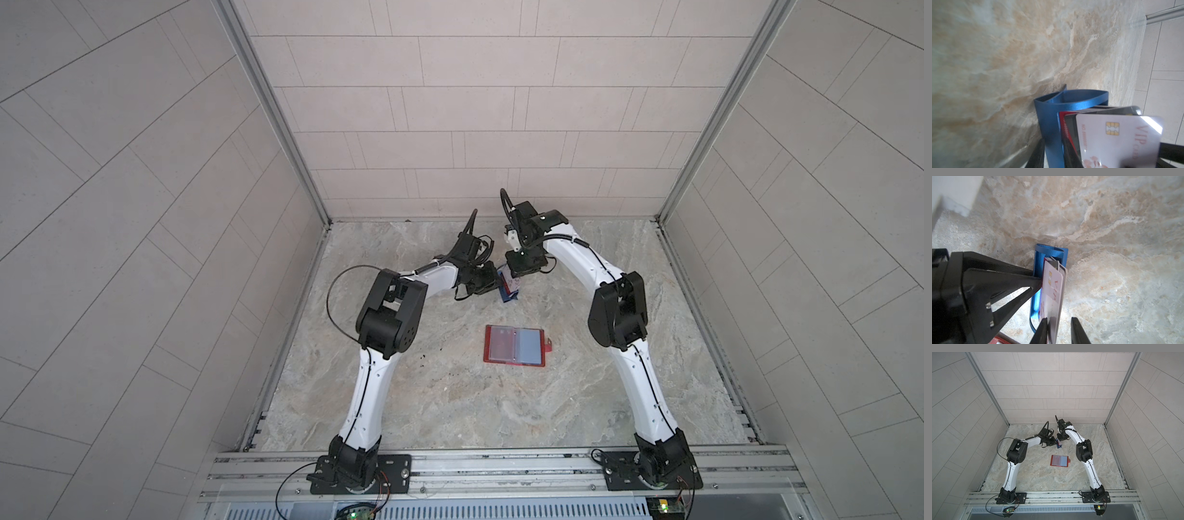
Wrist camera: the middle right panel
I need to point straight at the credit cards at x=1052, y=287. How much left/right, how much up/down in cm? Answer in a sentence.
Move 0.5 cm left and 2.7 cm up to align with the credit cards at x=1052, y=287.
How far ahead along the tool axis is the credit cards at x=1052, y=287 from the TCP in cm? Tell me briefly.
About 1.5 cm.
